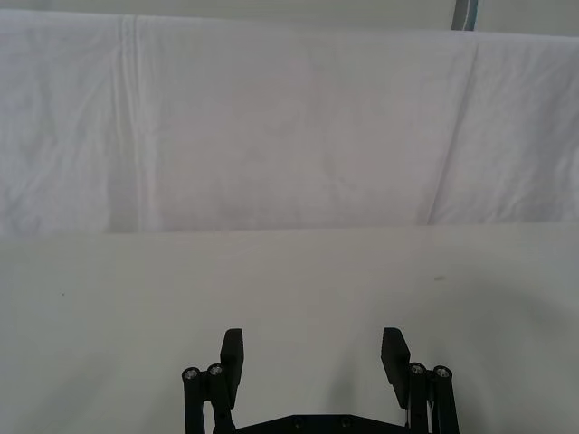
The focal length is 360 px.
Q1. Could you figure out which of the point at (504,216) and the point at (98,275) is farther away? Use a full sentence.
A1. When the point at (504,216) and the point at (98,275) are compared by camera distance, the farther is the point at (504,216).

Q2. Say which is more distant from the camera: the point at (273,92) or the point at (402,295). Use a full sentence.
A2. From the camera's viewpoint, the farther of the point at (273,92) and the point at (402,295) is the point at (273,92).

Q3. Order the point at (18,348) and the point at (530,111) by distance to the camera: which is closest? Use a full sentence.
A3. Looking at the point at (18,348) and the point at (530,111), what sits nearer the lens is the point at (18,348).

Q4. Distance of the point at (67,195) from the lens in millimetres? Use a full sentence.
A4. The camera sees the point at (67,195) at a depth of 560 mm.

